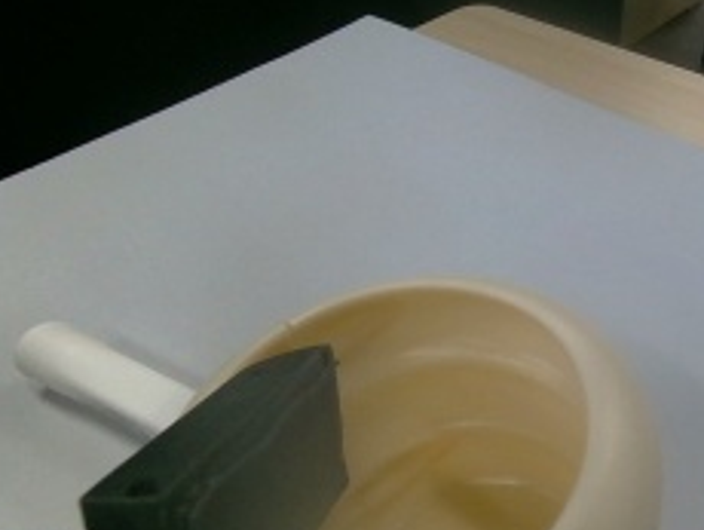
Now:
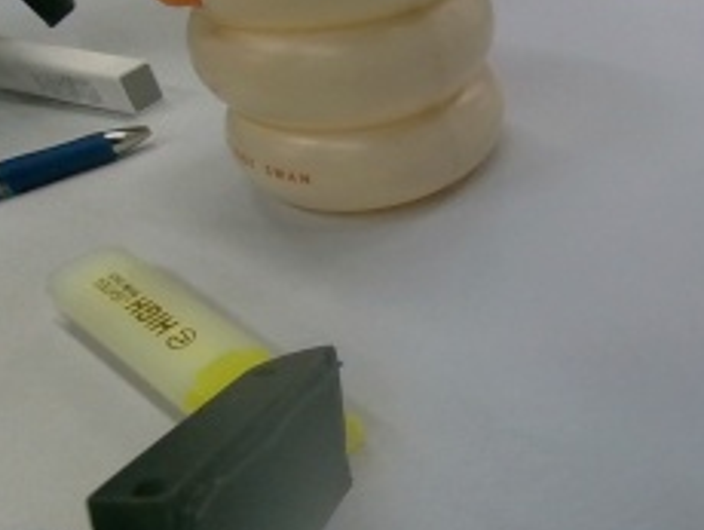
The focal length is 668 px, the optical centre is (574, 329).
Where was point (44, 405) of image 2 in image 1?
out of view
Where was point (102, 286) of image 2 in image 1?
out of view
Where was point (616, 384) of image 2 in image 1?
out of view
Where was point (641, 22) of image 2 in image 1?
out of view
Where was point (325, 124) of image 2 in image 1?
out of view
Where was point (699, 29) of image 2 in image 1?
out of view
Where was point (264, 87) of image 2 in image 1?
out of view
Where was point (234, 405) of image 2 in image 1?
on the gripper
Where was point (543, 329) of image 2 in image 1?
out of view
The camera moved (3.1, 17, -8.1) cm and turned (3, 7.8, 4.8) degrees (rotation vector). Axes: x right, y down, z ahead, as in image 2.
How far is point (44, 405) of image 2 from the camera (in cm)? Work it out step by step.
Match in image 1: out of view, so can't triangulate
Depth: about 17.9 cm
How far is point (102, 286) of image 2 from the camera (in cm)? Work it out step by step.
Match in image 1: out of view, so can't triangulate
Depth: about 19.1 cm
